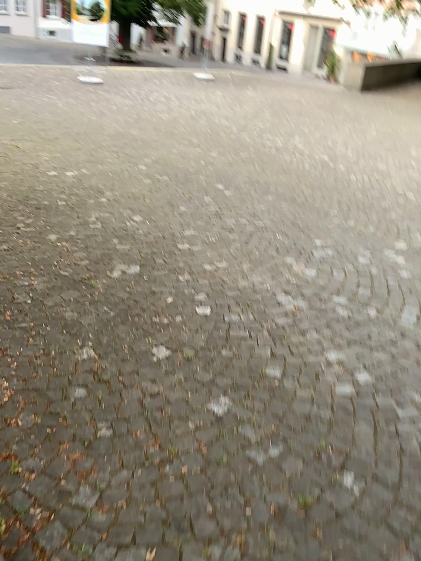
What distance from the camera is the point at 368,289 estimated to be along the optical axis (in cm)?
381

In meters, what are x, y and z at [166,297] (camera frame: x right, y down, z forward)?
(-0.29, 0.11, 3.50)

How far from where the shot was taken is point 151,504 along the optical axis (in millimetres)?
2010

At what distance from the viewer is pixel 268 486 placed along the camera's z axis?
2114 millimetres

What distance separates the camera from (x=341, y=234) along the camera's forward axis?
4.88 meters

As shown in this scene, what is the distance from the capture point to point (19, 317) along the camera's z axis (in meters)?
3.18

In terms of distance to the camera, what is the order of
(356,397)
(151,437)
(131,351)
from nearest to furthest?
(151,437), (356,397), (131,351)

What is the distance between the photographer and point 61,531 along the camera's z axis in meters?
1.88

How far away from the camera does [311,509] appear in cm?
202

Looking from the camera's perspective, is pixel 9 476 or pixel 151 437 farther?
pixel 151 437

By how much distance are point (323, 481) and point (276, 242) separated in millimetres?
2677

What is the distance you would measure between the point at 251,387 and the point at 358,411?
20.9 inches

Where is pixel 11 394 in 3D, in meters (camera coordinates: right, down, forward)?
(-0.94, 0.54, 2.53)

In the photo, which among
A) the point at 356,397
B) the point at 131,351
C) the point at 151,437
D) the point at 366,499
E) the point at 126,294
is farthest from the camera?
the point at 126,294

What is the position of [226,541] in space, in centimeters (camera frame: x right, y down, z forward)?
(6, 92, 188)

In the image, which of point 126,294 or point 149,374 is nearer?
point 149,374

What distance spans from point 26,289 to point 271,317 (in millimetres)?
1604

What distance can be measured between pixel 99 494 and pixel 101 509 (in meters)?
0.07

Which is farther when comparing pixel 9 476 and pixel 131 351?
pixel 131 351

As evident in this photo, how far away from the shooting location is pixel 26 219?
4644 mm

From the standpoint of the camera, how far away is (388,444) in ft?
7.70

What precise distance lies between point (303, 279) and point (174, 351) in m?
1.35

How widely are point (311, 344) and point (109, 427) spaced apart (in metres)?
1.28
